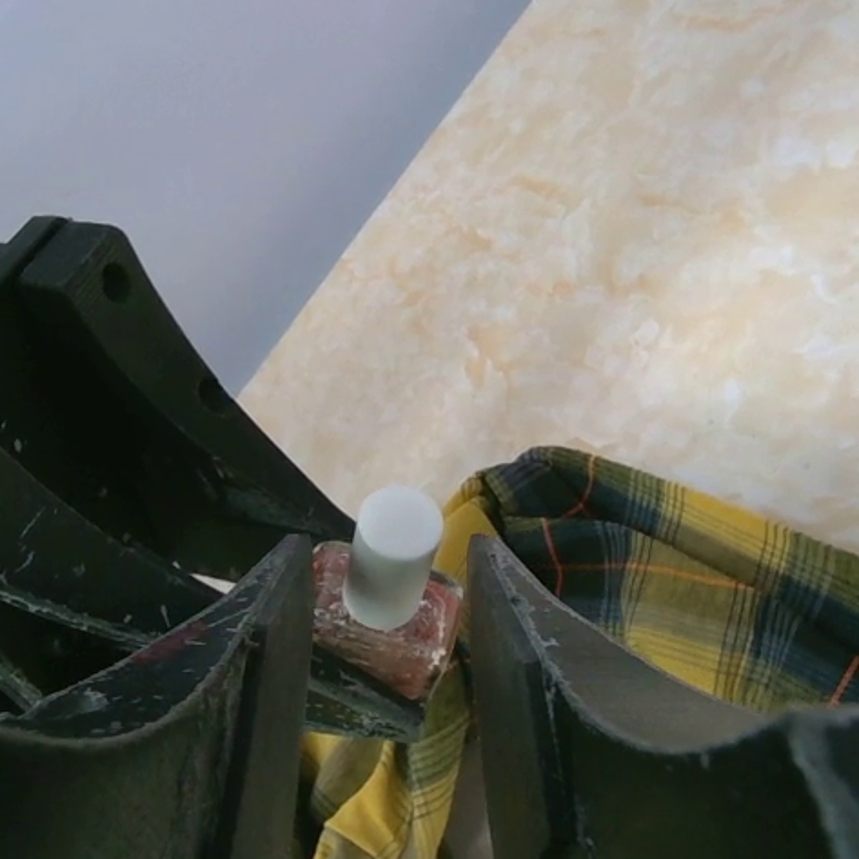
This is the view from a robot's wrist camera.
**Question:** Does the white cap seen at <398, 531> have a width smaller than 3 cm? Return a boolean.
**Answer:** true

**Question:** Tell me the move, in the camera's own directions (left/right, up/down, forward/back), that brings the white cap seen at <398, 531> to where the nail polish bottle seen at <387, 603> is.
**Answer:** left: 0.2 cm, down: 1.6 cm and forward: 1.5 cm

